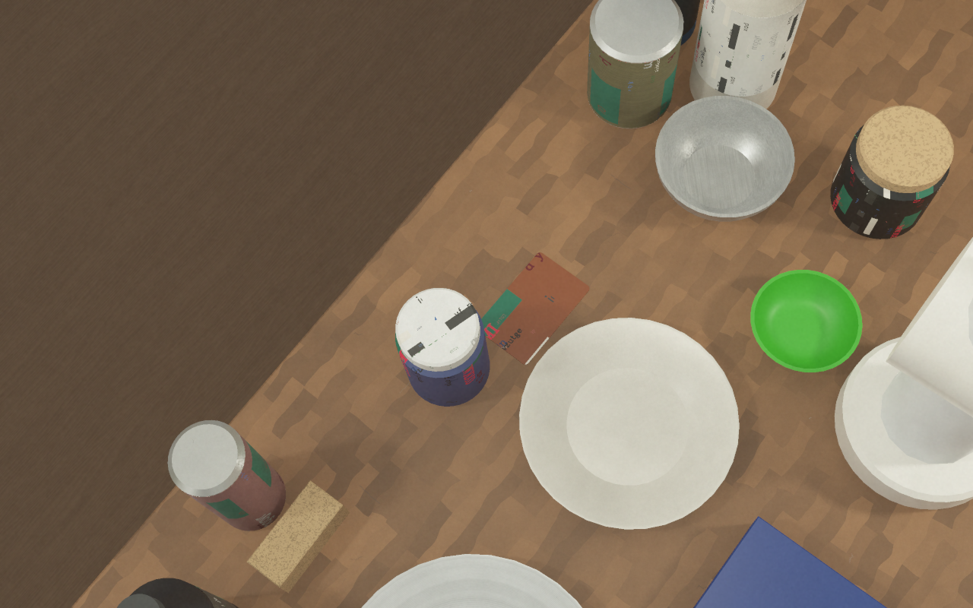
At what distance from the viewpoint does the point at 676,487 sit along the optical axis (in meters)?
0.877

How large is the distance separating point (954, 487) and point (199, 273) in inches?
53.26

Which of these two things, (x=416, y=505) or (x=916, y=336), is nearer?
(x=916, y=336)

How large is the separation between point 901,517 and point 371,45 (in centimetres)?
143.0

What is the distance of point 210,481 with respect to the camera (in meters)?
0.773

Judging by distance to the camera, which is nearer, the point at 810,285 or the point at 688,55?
the point at 810,285

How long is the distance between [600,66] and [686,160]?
116mm

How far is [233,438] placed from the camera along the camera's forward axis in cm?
78.3

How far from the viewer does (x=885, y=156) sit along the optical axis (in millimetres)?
873

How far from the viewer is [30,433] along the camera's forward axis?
182.3 centimetres

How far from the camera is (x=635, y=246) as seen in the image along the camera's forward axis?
3.159ft

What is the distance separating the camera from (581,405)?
0.911 metres

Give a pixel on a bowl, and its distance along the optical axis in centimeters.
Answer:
(806,321), 92.6 centimeters

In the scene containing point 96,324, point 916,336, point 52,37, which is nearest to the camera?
point 916,336

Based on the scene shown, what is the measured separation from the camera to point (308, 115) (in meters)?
2.005

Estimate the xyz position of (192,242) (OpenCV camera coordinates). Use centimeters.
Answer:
(-49.0, -10.3, 192.9)

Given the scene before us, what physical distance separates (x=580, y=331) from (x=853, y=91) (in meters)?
0.331

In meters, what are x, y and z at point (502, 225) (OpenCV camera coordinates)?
(0.014, -0.066, 0.977)

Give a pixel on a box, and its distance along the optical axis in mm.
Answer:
(298,536), 859 mm
